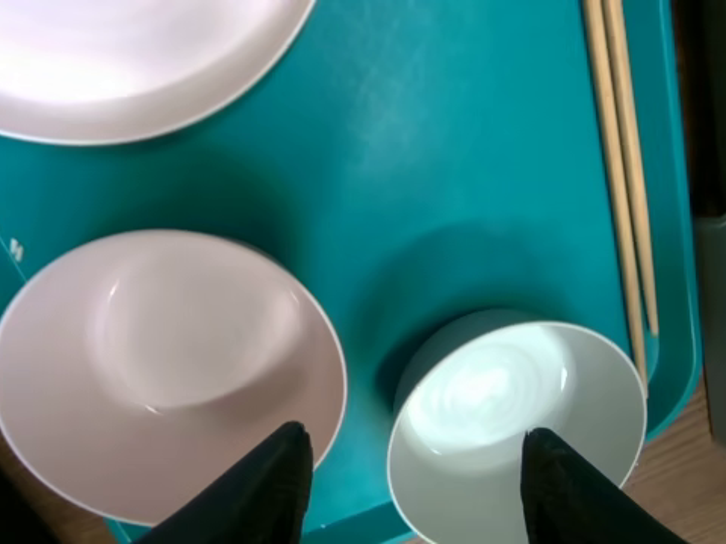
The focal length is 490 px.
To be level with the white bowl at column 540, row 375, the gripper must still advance 137 mm.
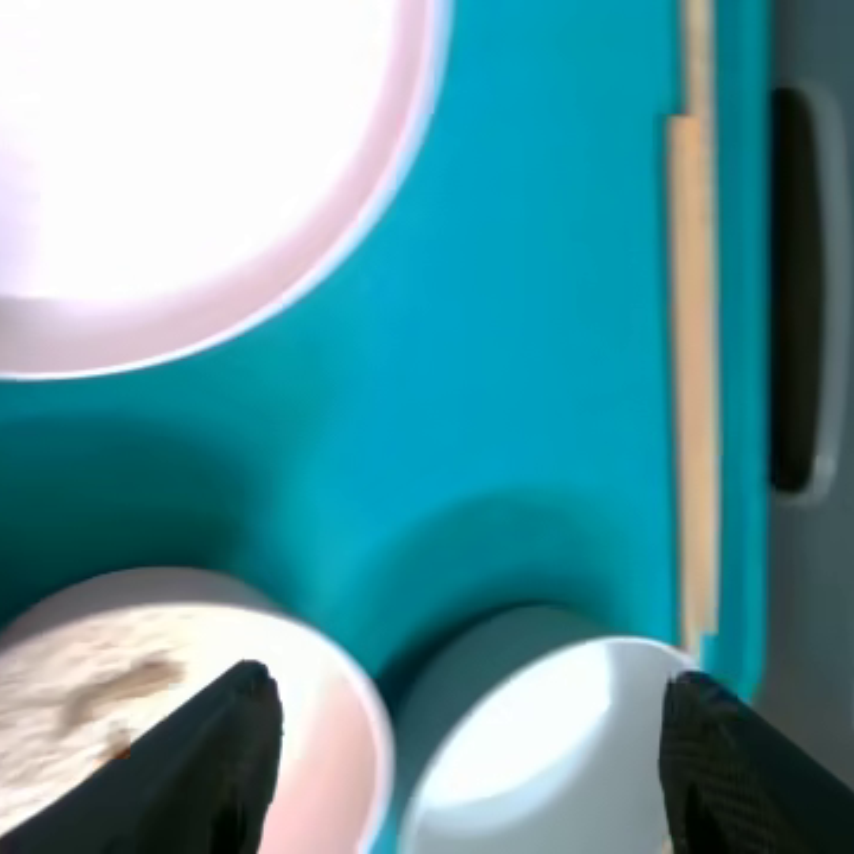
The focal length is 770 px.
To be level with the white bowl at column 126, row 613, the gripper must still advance 76 mm.
